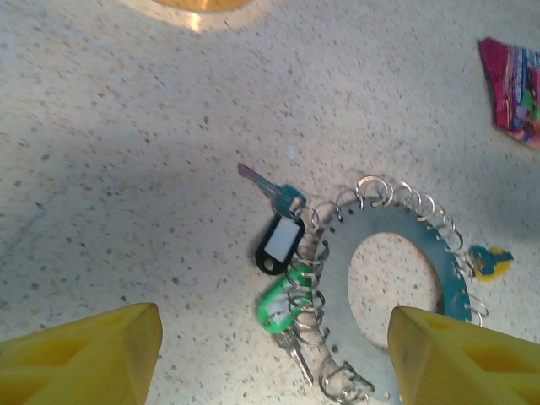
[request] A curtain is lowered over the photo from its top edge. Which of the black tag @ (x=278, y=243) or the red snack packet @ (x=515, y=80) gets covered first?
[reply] The red snack packet
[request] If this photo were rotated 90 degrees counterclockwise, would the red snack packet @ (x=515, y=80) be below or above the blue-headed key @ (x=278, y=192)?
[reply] Above
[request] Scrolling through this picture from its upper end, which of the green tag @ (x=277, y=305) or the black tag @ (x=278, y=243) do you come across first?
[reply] The black tag
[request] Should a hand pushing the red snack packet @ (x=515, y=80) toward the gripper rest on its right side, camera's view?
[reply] Yes
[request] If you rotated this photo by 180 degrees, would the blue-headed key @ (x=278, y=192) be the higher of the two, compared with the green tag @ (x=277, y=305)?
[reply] No
